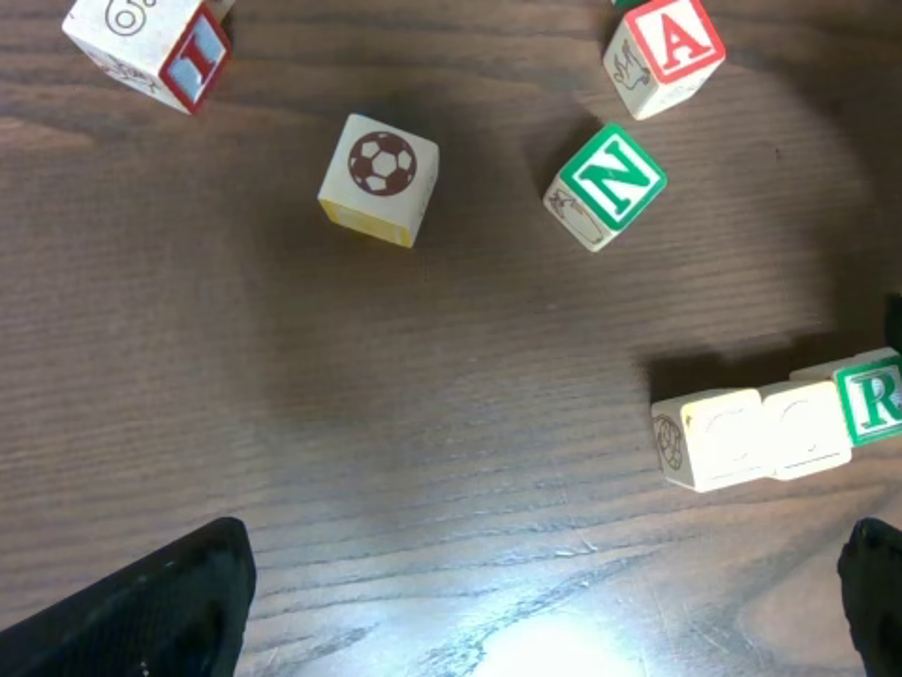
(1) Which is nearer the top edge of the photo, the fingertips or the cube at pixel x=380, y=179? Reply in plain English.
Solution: The cube at pixel x=380, y=179 is closer to the top edge than the fingertips.
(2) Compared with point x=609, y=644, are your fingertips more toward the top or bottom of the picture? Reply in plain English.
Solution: The fingertips are closer to the top edge than point x=609, y=644.
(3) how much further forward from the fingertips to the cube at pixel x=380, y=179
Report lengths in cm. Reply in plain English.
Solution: 12 cm forward.
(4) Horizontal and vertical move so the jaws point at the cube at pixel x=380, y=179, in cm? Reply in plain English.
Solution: Needs 5 cm left and 3 cm up to point at the cube at pixel x=380, y=179.
